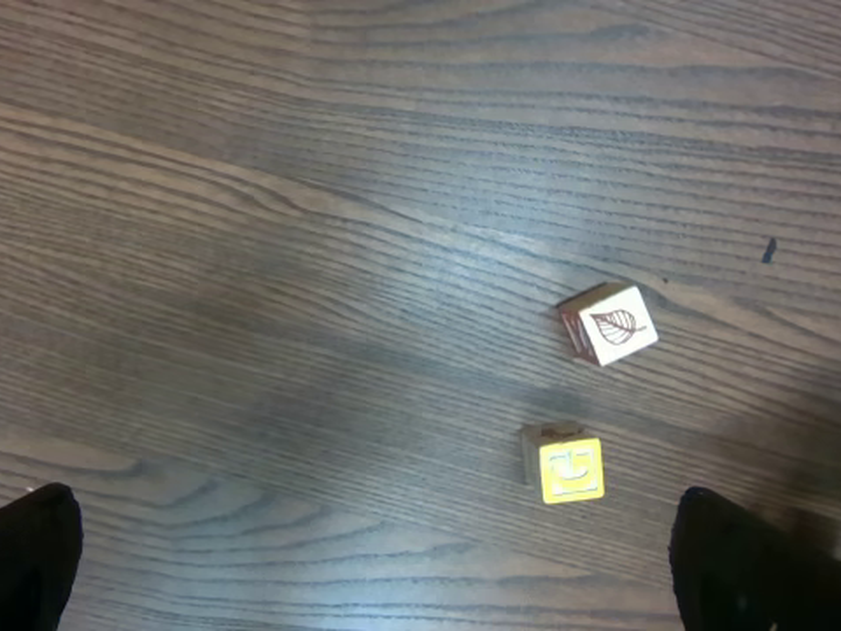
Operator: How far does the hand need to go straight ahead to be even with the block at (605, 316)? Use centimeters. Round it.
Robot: 17
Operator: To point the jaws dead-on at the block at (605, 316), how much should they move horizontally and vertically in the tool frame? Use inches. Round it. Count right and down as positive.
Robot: (4, 2)
